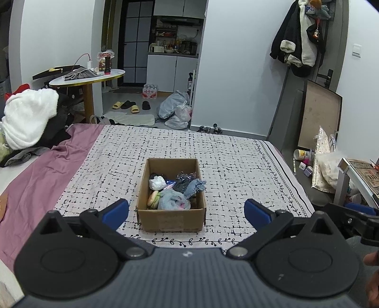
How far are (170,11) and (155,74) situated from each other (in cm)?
114.8

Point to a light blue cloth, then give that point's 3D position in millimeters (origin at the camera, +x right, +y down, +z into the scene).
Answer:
(173, 200), at (-34, 107, 432)

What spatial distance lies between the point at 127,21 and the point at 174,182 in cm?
346.5

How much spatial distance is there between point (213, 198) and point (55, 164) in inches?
24.93

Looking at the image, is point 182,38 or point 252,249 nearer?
point 252,249

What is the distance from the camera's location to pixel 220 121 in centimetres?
184.7

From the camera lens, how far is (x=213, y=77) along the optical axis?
1579 mm

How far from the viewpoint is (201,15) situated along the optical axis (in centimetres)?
212.4

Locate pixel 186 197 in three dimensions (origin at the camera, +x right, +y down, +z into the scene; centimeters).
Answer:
(0.0, 9.8, 43.0)

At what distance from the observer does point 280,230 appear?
0.238ft

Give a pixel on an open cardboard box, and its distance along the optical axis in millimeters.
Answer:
(170, 221), 383 millimeters

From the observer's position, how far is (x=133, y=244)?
63mm

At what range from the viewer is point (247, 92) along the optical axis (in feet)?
5.380

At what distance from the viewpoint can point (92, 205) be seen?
0.445 m

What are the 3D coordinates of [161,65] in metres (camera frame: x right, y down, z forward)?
(-0.404, -1.493, 2.555)

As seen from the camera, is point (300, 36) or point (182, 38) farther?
point (182, 38)

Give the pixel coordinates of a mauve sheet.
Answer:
[35,180]

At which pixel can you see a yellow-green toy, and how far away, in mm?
(153, 198), 452 mm

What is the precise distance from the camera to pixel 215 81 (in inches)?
62.72

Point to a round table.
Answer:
(114,73)

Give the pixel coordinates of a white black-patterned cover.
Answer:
(236, 165)

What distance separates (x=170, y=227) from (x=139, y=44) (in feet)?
11.159

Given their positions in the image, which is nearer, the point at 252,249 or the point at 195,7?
the point at 252,249
